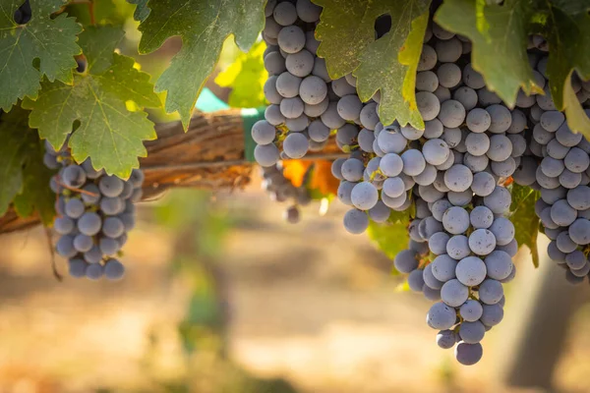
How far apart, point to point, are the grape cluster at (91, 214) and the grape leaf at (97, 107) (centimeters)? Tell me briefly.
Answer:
distance from the grape cluster at (91, 214) to the grape leaf at (97, 107) is roughly 12.0 centimeters
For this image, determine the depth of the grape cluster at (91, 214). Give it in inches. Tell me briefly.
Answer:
From where the picture was taken, the grape cluster at (91, 214) is about 33.3 inches away.
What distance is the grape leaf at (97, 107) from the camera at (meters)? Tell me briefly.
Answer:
The distance from the camera to the grape leaf at (97, 107) is 0.760 meters.
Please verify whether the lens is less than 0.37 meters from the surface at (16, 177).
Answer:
no
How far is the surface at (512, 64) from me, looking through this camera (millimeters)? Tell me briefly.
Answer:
In this image, the depth of the surface at (512, 64) is roughly 612 millimeters.
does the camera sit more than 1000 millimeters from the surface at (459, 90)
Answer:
no
